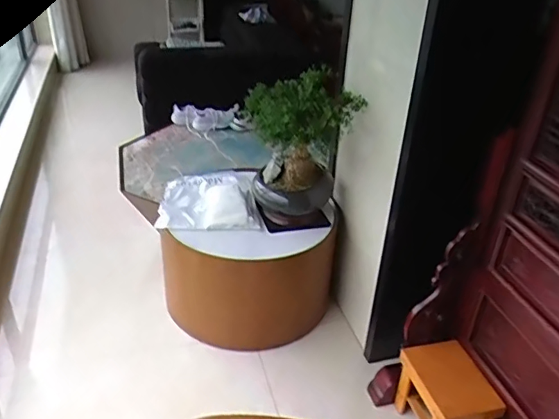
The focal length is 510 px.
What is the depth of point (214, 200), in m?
1.923
